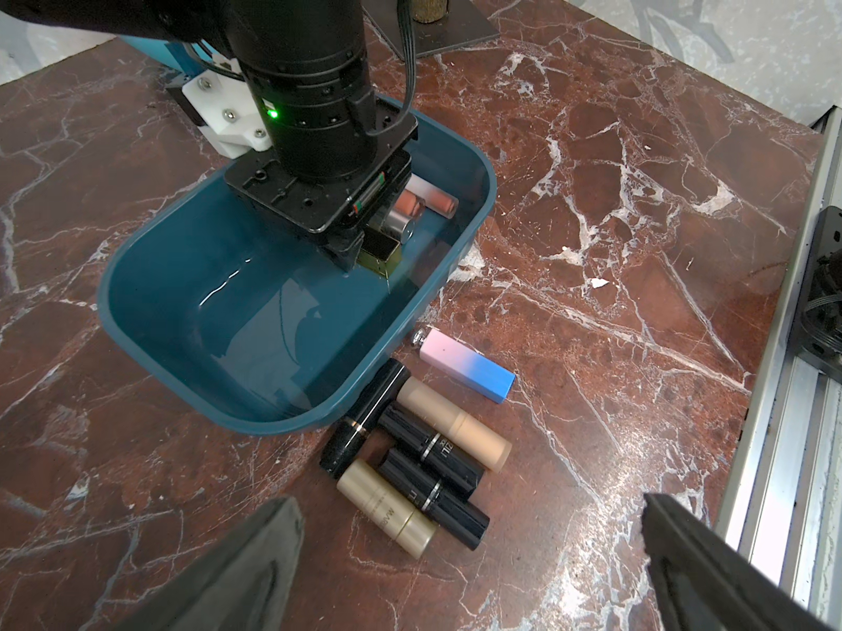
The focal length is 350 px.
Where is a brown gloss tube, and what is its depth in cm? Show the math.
Position in the image: (454, 424)
Edges: (402, 387), (505, 459)
Size in pixels = sqrt((505 - 402)**2 + (459 - 387)**2) = 126 px
True size ~ 8.3 cm
Distance from the camera = focal length * true size / size in pixels = 350 * 8.3 / 126 = 23.1 cm
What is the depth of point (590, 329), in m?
0.302
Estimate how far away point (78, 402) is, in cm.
23.3
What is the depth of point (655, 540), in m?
0.088
